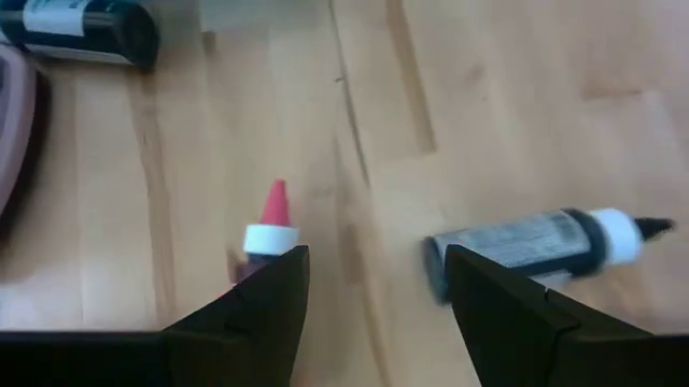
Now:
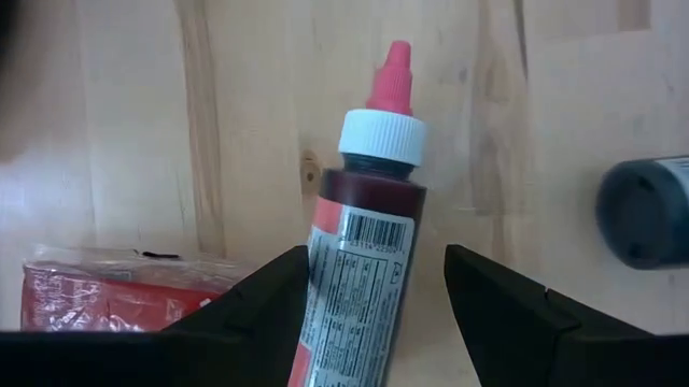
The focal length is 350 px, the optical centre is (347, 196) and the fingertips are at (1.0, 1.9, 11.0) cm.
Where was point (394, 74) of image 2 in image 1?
[275, 201]
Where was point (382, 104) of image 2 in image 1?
[264, 221]
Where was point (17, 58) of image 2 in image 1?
[34, 210]
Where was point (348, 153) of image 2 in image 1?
[249, 252]
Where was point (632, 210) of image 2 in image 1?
[433, 266]
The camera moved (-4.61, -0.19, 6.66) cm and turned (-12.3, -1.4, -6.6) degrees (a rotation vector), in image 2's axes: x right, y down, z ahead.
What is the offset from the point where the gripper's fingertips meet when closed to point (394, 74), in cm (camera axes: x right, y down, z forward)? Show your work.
Match in image 1: (275, 201)
Lens distortion: small
Without the rotation = (275, 201) rotated by (12.3, 1.4, 6.6) degrees = (287, 117)
Disparity in x = 287 − 394 = -107 px
Pixels from centre = 287 − 347 = -60 px
Depth = (focal length × move right − pixels from centre × move ahead) ÷ disparity = (350 × (-4.61) − (-60) × 6.66) ÷ (-107) = (-1613.5 − (-399.6)) ÷ (-107) = -1213.9 ÷ (-107) = 11.3 cm
Right of the camera = (x − centre x) × depth ÷ focal length = (394 − 347) × 11.3 ÷ 350 = 1.5 cm
Down from the camera = (y − centre y) × depth ÷ focal length = (74 − 196) × 11.3 ÷ 350 = -3.9 cm
Offset = (right, down, depth) − fingertips = (1.5, -3.9, 11.3) − (1.0, 1.9, 11.0) = (0.5, -5.8, 0.3) cm
Between the fingers? no
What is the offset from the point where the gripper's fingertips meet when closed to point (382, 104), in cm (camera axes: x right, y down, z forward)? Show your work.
Match in image 1: (264, 221)
Lens distortion: small
Without the rotation = (264, 221) rotated by (12.3, 1.4, 6.6) degrees = (274, 136)
Disparity in x = 274 − 382 = -108 px
Pixels from centre = 274 − 347 = -73 px
Depth = (focal length × move right − pixels from centre × move ahead) ÷ disparity = (350 × (-4.61) − (-73) × 6.66) ÷ (-108) = (-1613.5 − (-486.18)) ÷ (-108) = -1127.32 ÷ (-108) = 10.4 cm
Right of the camera = (x − centre x) × depth ÷ focal length = (382 − 347) × 10.4 ÷ 350 = 1.0 cm
Down from the camera = (y − centre y) × depth ÷ focal length = (104 − 196) × 10.4 ÷ 350 = -2.7 cm
Offset = (right, down, depth) − fingertips = (1.0, -2.7, 10.4) − (1.0, 1.9, 11.0) = (0.0, -4.6, -0.6) cm
Between the fingers? no
